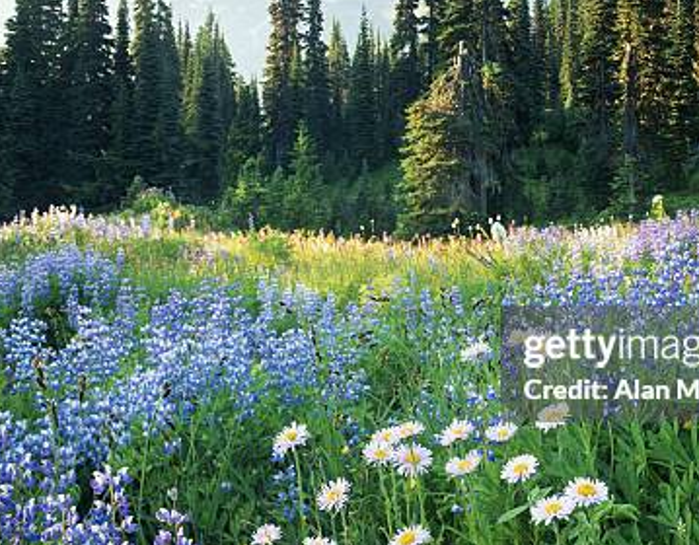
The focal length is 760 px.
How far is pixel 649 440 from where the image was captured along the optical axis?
2791mm

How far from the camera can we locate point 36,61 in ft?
164

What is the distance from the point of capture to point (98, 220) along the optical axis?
13.8 metres

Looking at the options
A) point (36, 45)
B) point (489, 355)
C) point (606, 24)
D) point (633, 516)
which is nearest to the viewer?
point (633, 516)

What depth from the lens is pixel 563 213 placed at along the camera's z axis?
124ft

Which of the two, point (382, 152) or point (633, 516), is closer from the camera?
point (633, 516)

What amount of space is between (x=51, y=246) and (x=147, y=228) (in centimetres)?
246

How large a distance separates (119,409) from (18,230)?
976 cm

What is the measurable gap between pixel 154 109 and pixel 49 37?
28.9 ft

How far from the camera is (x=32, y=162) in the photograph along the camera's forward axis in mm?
46383

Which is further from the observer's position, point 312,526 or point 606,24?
point 606,24

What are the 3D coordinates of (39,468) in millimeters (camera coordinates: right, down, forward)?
(-1233, 774, 3201)

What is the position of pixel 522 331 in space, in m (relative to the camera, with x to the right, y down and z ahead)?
(0.90, 0.30, 3.93)

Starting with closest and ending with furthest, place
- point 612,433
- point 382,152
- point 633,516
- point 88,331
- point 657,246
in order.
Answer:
1. point 633,516
2. point 612,433
3. point 88,331
4. point 657,246
5. point 382,152

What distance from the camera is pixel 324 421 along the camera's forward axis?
146 inches

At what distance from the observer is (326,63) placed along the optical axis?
229 ft

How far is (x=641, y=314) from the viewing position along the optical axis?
146 inches

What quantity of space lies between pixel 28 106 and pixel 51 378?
45.8m

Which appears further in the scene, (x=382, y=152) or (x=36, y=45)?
(x=382, y=152)

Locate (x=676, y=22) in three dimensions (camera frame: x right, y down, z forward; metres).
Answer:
(19.94, -15.22, 44.20)

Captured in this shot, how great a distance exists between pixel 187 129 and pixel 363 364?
5686cm

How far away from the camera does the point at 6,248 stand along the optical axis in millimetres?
10826

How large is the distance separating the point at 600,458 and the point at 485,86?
1167 inches
